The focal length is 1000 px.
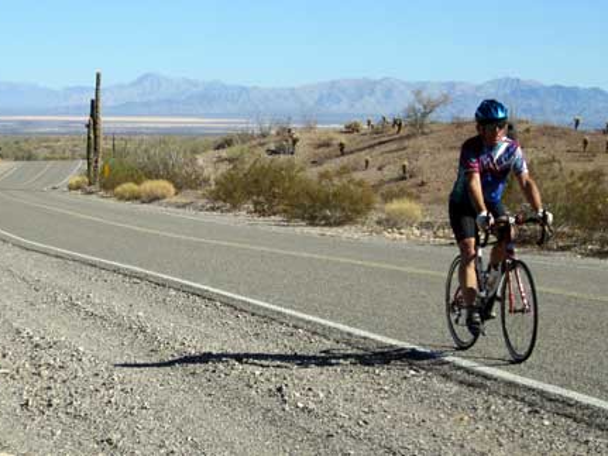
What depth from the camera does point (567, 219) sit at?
19507 mm

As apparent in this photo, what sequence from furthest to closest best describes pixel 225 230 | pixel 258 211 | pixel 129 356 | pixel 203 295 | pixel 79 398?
pixel 258 211 → pixel 225 230 → pixel 203 295 → pixel 129 356 → pixel 79 398

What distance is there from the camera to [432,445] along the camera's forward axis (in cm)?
598

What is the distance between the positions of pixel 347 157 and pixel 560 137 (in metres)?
10.9

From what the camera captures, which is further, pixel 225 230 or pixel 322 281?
pixel 225 230

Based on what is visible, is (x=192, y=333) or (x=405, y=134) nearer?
(x=192, y=333)

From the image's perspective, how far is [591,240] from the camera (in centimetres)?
1815

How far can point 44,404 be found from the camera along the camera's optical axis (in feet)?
24.2

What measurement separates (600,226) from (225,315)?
10.4 m

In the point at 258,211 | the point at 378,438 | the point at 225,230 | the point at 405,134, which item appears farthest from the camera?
the point at 405,134

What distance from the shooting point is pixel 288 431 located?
641 cm

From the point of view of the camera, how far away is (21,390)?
785 centimetres

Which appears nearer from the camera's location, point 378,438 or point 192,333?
point 378,438

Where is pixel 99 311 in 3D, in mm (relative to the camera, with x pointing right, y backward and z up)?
(-2286, -11198, -930)

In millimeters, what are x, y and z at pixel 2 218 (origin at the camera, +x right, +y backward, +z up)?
(-8222, -27315, 269)

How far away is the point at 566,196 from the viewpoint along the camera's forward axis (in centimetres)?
2030

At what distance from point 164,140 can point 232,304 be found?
2173 inches

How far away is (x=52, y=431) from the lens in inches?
264

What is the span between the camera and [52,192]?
48.4m

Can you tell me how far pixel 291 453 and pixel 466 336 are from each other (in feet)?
9.81

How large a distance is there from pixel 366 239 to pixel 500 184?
12.5 metres

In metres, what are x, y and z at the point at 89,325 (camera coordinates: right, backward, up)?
(-2.23, -10.43, -1.01)

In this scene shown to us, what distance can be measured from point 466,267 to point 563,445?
239cm
